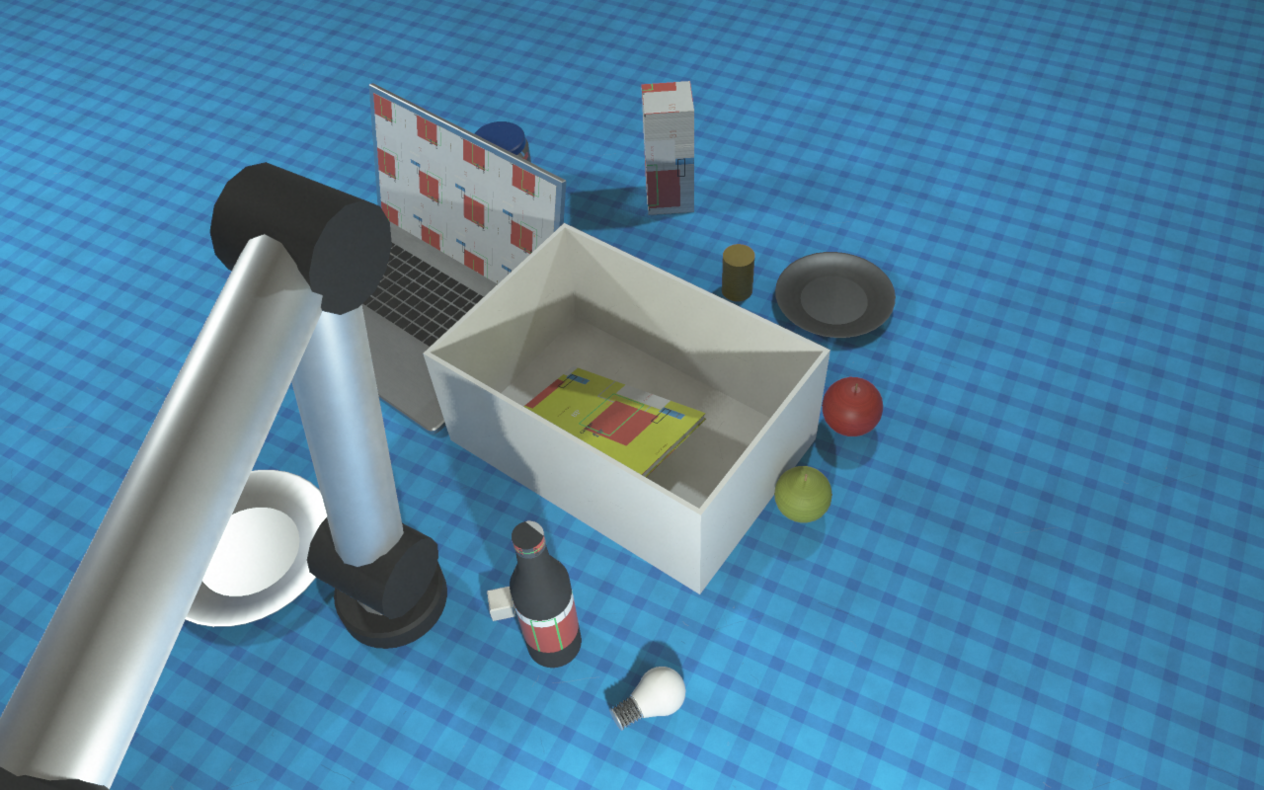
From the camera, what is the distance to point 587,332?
1388 millimetres

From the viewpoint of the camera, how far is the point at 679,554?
1.10m

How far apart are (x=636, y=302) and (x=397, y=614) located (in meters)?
0.49

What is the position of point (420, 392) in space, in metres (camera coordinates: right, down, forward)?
(-0.277, -0.003, 1.324)

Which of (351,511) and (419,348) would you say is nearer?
(351,511)

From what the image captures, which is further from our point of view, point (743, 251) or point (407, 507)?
point (743, 251)

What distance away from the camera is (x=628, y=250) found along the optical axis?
1.49m

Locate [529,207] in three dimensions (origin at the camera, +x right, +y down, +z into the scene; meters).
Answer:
(-0.132, -0.242, 1.308)

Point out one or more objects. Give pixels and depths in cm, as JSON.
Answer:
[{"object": "plate", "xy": [835, 294], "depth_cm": 140.8}, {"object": "bottle", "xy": [543, 599], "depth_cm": 98.0}]

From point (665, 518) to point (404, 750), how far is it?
359mm

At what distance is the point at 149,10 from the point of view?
1.96m

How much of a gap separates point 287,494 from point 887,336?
799mm

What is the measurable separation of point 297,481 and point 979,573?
31.94 inches

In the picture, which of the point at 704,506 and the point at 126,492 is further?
the point at 704,506

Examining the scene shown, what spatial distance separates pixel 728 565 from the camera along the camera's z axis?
45.71 inches

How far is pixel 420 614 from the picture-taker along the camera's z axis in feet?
3.62

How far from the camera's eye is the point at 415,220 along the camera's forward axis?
1.48m

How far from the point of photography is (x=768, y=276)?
56.78 inches
